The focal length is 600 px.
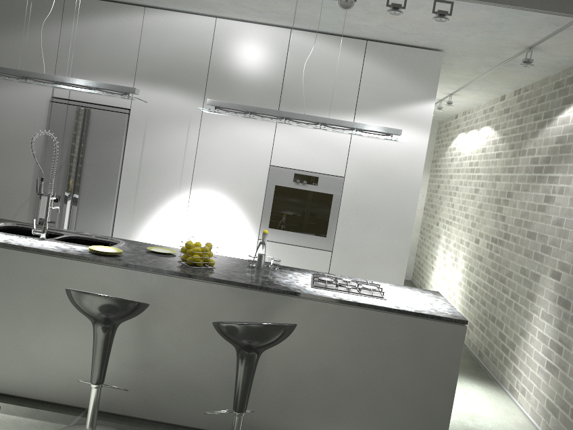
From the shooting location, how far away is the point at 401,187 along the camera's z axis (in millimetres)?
5503

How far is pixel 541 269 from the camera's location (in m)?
5.21

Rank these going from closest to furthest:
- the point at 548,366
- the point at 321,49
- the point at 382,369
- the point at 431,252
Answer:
1. the point at 382,369
2. the point at 548,366
3. the point at 321,49
4. the point at 431,252

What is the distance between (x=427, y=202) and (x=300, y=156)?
5.92m

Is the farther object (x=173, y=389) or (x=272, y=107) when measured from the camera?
(x=272, y=107)

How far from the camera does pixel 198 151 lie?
18.3 feet

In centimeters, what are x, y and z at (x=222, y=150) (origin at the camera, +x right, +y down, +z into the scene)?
(-59, -60, 557)

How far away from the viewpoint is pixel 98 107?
5562mm

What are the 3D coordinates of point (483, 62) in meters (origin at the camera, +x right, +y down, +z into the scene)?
(1.87, -1.44, 5.65)

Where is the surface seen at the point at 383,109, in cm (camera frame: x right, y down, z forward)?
(89, -97, 546)

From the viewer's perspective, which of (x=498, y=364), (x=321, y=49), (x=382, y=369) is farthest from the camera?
(x=498, y=364)

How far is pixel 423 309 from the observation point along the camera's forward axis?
379 centimetres

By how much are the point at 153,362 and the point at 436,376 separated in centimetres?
176

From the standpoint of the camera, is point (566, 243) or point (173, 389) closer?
point (173, 389)

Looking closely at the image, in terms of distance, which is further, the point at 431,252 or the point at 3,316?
the point at 431,252

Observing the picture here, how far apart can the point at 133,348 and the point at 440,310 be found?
1956 mm

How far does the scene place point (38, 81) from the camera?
4.47 m

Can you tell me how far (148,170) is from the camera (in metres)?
5.62

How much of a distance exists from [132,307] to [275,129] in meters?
2.77

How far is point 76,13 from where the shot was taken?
5552mm

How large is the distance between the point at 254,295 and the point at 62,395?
1389mm

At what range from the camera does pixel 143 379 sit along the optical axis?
3.79 metres

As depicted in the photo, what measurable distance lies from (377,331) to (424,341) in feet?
0.96
